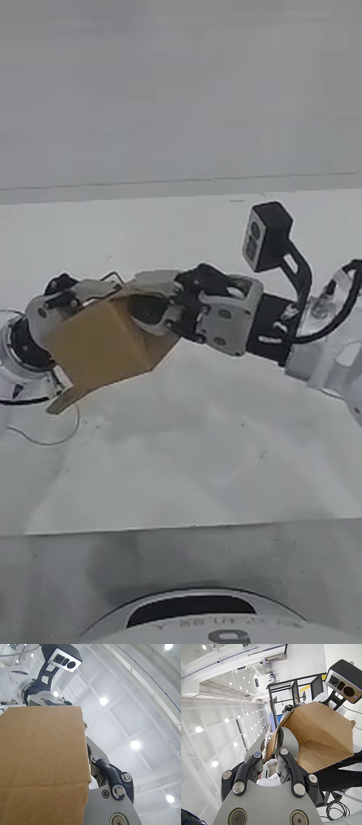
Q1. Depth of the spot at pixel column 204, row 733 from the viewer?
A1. 3.61 metres

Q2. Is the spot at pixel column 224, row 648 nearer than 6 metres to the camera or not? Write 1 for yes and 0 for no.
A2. 1

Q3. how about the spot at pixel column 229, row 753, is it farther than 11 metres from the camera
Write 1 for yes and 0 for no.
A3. 0

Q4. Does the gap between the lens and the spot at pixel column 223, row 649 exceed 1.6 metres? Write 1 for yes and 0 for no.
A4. 1

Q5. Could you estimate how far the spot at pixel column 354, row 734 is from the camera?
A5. 0.35 metres

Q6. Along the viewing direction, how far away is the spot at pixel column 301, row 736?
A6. 0.15 metres

